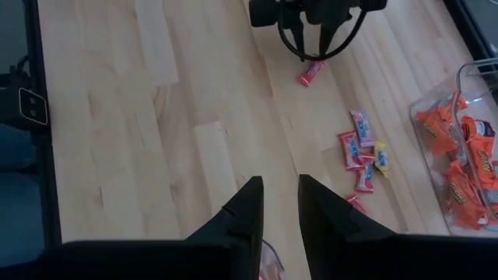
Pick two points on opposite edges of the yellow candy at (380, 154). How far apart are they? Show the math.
Actual span ≈ 5.1 cm
Edge pixels: (380, 140), (381, 172)
Span in pixels = sqrt((381 - 380)^2 + (172 - 140)^2) = 32 px
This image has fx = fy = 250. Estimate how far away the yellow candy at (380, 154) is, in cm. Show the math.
Distance = focal length * actual span / span in pixels = 250 * 5.1 / 32 = 39.8 cm
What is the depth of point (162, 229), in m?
0.346
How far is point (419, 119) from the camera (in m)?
0.404
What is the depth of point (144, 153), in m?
0.369
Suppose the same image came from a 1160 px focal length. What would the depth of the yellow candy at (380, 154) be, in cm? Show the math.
Distance = focal length * actual span / span in pixels = 1160 * 5.1 / 32 = 184.9 cm
